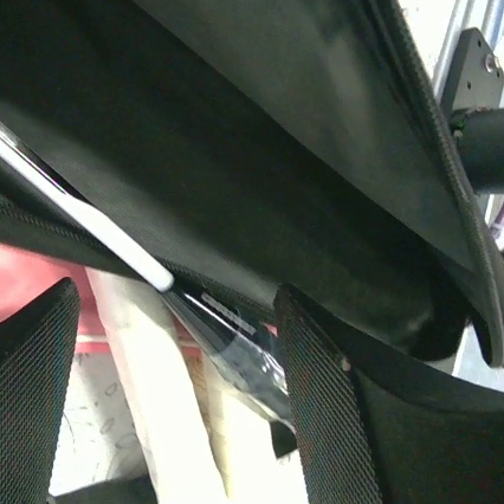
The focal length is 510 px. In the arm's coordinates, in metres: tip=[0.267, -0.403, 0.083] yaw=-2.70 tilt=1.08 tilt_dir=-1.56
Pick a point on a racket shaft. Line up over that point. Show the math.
Racket shaft: at (37, 179)
Spot straight below the gripper: (95, 281)
Offset right in the picture: about -0.025 m
Offset up in the picture: about 0.035 m
Picture right, in the arm's axes = (cos(yaw), sin(yaw)) = (cos(-2.70), sin(-2.70)) = (-0.904, -0.427)
Picture up, in the arm's axes = (-sin(yaw), cos(yaw)) = (0.427, -0.904)
Move = offset right * picture right + offset up * picture up = -0.025 * (-0.904, -0.427) + 0.035 * (0.427, -0.904) = (0.038, -0.021) m
Target = tip + move = (0.267, -0.403) + (0.038, -0.021) = (0.305, -0.424) m
Length of the move = sqrt(0.038^2 + (-0.021)^2) = 0.043 m
Already lined up (within 0.02 m)? 0.043 >= 0.02, so no
